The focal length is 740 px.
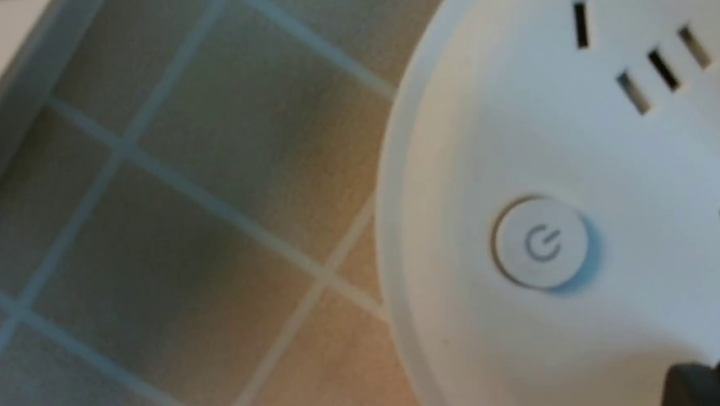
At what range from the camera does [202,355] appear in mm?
154

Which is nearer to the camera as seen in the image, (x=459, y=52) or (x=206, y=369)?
(x=459, y=52)

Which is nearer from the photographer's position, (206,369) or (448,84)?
(448,84)

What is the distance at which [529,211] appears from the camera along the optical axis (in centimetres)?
11.9

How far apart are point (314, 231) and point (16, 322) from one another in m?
0.06

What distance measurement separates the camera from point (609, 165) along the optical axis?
119 mm

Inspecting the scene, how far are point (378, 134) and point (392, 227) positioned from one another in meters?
0.03

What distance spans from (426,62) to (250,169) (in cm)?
4.7

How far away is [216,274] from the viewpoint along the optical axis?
153mm

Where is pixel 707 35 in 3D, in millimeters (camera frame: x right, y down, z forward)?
(57, -28, 119)

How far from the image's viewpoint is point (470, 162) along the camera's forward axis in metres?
0.12

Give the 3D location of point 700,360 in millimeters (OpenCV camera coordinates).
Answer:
(56, 26, 119)

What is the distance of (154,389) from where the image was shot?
15.4 cm

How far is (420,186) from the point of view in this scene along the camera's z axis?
0.12 metres

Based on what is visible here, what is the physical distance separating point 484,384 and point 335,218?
4.8 centimetres

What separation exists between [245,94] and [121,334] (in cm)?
5.4

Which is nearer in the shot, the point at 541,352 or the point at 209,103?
the point at 541,352

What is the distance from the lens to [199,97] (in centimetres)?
15.4

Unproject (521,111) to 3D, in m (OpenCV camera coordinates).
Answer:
(0.026, -0.015, 0.121)

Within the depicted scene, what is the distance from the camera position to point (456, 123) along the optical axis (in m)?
0.12

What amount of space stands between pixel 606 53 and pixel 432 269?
4.6cm
